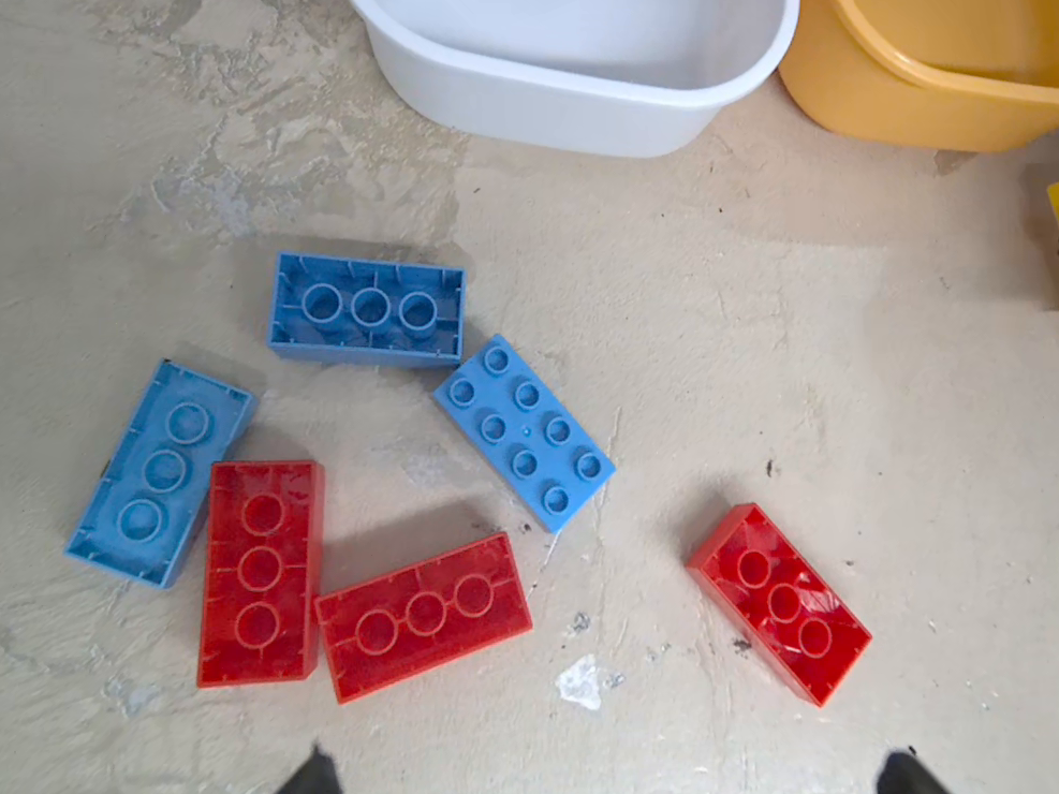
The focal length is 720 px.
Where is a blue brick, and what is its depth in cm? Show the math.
Pixel: (187, 424)
Edges: (115, 454), (206, 496)
Size in the image = sqrt((206 - 115)^2 + (496 - 454)^2) = 100 px
True size: about 3.1 cm
Distance = focal length * true size / size in the image = 720 * 3.1 / 100 = 22.3 cm
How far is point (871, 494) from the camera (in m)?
0.300
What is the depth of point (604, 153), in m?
0.292
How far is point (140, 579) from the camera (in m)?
0.230
